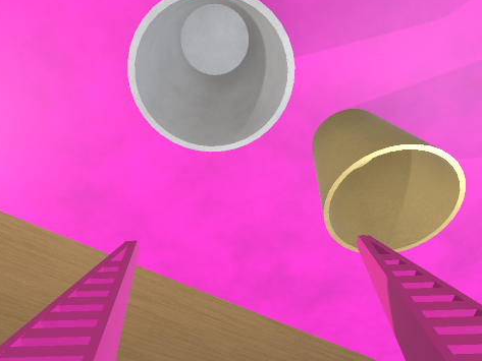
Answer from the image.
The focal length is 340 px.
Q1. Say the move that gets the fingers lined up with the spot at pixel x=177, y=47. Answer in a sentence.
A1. Move 34mm to the left and 40mm up to align with the spot at pixel x=177, y=47.

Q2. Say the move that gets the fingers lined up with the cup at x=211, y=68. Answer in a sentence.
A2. Move 13mm to the left and 24mm up to align with the cup at x=211, y=68.

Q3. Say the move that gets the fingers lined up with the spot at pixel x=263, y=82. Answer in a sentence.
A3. Move 15mm to the right and 30mm up to align with the spot at pixel x=263, y=82.

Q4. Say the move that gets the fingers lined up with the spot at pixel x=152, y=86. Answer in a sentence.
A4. Move 42mm to the left and 32mm up to align with the spot at pixel x=152, y=86.

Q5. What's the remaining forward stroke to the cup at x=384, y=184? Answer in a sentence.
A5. The cup at x=384, y=184 is 117mm ahead.

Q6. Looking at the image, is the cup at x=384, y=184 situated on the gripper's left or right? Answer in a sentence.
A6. I'm going with right.

